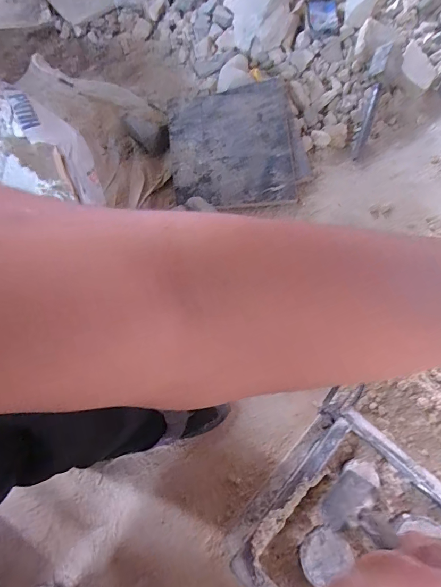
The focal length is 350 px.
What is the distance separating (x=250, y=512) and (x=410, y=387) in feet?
1.028

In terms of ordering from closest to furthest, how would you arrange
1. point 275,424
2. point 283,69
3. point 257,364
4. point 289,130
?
point 257,364, point 275,424, point 289,130, point 283,69

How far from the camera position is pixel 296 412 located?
0.577 m

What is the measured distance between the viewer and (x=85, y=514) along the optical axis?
53.0 cm

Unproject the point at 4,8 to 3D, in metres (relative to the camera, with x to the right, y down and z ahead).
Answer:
(-0.592, -0.782, 0.960)

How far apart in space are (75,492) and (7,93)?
72.5 centimetres

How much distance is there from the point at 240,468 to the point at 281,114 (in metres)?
0.686

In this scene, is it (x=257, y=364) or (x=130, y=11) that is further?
(x=130, y=11)

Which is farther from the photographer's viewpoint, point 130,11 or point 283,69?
point 130,11

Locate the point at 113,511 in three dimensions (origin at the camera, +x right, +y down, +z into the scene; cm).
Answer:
(-16.2, 33.1, 53.2)

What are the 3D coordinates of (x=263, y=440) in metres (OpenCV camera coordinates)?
(0.068, 0.236, 0.562)

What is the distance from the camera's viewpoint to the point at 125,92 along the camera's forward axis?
86.6 cm

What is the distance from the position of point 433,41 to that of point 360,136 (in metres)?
0.342

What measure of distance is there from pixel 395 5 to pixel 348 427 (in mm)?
1011

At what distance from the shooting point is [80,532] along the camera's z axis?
0.522 meters

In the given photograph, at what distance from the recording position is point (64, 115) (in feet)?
2.755

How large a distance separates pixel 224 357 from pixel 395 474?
1.472 feet

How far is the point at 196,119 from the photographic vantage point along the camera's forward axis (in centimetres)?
76.8

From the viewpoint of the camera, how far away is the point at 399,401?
56.5 centimetres

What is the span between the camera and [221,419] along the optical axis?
0.553 m

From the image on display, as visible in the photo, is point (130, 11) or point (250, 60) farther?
point (130, 11)

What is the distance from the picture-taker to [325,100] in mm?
808

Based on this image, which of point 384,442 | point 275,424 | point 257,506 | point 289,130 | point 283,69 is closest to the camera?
point 384,442
